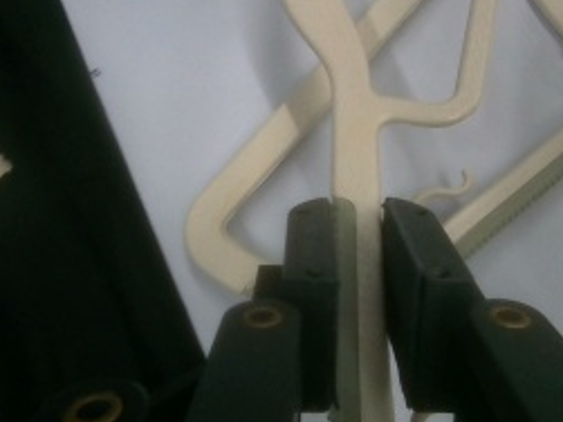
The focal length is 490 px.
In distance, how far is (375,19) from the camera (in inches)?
6.62

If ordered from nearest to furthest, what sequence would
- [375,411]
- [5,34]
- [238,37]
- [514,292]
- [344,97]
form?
[375,411] → [344,97] → [514,292] → [238,37] → [5,34]

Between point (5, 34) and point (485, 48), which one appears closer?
point (485, 48)

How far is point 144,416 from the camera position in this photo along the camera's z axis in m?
0.059

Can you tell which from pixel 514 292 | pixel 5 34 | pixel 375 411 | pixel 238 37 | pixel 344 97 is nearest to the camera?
pixel 375 411

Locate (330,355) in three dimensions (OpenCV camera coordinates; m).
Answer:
(0.008, 0.022, 0.075)

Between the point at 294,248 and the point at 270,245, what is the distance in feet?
0.245

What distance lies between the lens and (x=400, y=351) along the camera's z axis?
0.264 ft

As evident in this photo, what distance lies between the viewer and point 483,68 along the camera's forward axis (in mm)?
161

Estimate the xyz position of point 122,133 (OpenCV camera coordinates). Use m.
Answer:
(-0.054, -0.027, 0.170)

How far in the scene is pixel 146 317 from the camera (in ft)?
0.701

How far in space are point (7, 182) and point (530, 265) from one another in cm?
23.2

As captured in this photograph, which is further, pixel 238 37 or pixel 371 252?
pixel 238 37

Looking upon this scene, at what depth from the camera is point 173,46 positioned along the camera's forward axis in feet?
0.573

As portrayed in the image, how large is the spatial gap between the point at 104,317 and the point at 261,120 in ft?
0.389

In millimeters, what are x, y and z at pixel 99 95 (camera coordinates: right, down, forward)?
(-63, -40, 173)

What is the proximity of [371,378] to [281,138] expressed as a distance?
0.092 m

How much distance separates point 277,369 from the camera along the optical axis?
0.060 meters

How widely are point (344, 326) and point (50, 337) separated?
18.1 cm

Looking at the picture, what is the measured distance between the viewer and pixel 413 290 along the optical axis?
7.5cm

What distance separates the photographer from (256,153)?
157mm

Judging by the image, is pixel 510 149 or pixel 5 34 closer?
pixel 510 149

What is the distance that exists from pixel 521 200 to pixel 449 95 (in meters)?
0.044
